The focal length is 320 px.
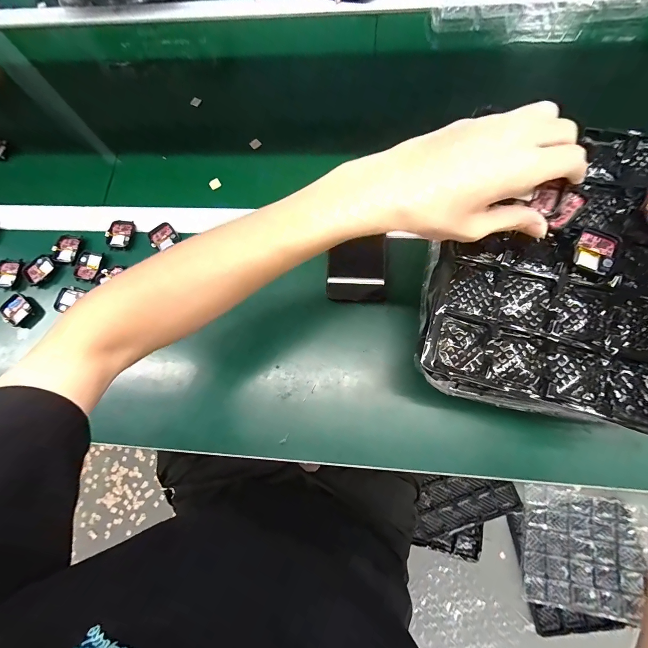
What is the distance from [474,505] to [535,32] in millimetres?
1127

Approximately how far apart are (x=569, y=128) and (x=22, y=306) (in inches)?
25.88

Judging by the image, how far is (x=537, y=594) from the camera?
899mm

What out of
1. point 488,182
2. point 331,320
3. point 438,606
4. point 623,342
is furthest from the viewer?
point 438,606

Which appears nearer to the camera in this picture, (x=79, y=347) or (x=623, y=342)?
(x=79, y=347)

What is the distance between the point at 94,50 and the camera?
69.9cm

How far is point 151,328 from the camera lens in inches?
10.21

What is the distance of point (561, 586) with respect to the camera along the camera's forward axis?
0.90 m

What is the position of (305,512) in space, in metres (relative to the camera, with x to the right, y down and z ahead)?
(-0.029, 0.292, 0.500)

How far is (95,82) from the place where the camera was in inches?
29.80

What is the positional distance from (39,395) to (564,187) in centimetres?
41.0

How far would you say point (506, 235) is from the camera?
0.31 m

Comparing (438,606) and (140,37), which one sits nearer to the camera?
(140,37)

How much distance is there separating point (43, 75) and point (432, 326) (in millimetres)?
994

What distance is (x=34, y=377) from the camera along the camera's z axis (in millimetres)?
227

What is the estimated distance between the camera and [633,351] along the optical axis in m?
0.28

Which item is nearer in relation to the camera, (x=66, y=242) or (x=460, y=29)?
(x=66, y=242)

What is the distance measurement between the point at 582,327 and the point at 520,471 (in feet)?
0.63

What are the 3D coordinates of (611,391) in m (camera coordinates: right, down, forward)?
(0.239, 0.056, 0.269)

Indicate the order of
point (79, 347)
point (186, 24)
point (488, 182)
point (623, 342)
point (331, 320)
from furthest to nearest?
point (186, 24), point (331, 320), point (623, 342), point (79, 347), point (488, 182)

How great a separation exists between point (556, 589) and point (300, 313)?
1103 millimetres

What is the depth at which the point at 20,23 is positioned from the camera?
2.228 feet

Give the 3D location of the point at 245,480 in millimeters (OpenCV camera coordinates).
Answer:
(-134, 267, 553)
